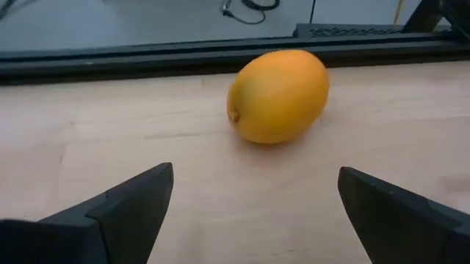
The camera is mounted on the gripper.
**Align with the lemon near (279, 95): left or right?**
right

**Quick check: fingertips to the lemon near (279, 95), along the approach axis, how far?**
4.6 centimetres

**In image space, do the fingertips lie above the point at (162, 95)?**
no

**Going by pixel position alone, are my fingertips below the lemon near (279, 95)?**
yes

